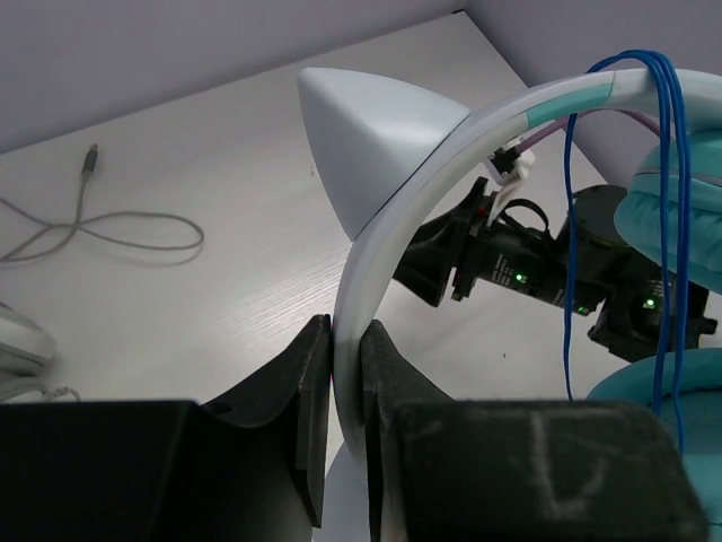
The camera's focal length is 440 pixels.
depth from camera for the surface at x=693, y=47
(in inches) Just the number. 23.0
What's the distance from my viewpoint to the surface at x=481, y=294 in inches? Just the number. 24.6
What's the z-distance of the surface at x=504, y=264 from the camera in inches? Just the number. 15.5
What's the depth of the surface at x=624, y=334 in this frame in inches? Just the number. 14.0
